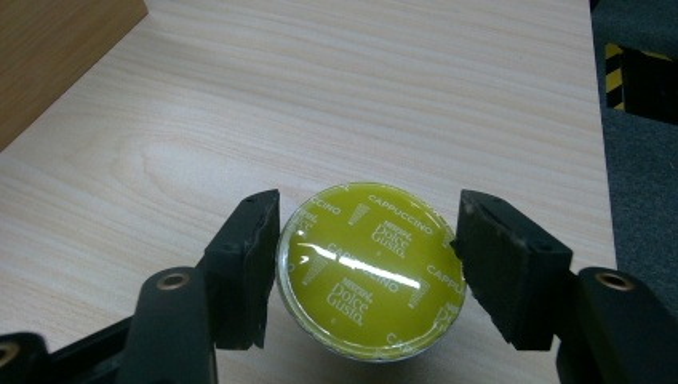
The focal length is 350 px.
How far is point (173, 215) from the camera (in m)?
0.147
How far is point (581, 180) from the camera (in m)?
0.163
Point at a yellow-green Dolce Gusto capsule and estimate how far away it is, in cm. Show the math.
Location: (373, 285)
Opposite edges: (279, 272), (461, 272)
Apparent size = 461 - 279 = 182 px
Actual size ≈ 4.4 cm
Distance = focal length × actual size / apparent size = 350 × 4.4 / 182 = 8.5 cm
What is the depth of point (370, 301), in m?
0.079
